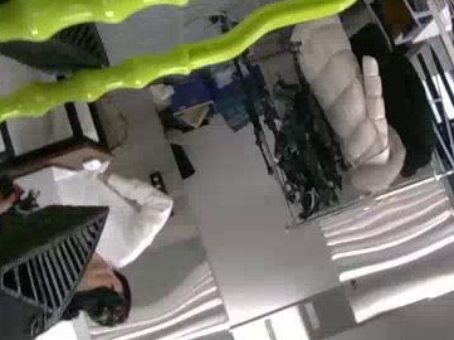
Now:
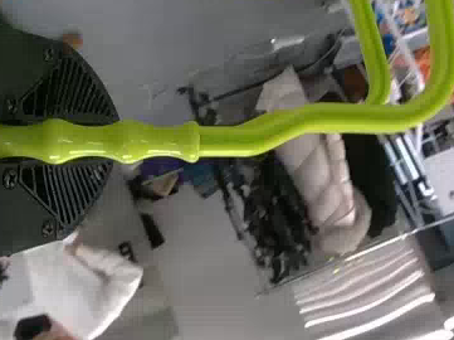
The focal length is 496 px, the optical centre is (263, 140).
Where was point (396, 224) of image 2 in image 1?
[431, 165]
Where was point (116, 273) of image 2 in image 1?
[147, 203]
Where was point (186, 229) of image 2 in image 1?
[217, 161]
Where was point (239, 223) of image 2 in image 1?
[270, 157]
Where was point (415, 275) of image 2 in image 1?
[445, 214]
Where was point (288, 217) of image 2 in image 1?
[320, 153]
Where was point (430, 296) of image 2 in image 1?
out of view
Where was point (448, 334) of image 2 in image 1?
out of view
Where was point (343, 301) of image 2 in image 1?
[372, 236]
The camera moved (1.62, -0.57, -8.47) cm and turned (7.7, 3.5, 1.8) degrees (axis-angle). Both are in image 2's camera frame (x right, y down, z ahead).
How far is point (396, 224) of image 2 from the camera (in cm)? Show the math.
Same point in image 1: (431, 165)
Lens distortion: small
Corrected for the turn = (431, 165) rotated by (-7.7, -3.5, -1.8) degrees = (402, 227)
Shift in x = 402 - 396 = 6 px, too small to triangulate
Depth ~ 371.9 cm
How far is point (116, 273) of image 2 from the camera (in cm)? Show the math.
Same point in image 1: (147, 203)
Lens distortion: small
Corrected for the turn = (147, 203) rotated by (-7.7, -3.5, -1.8) degrees = (114, 278)
Shift in y = 278 - 273 = 5 px, too small to triangulate
Depth ~ 222.8 cm
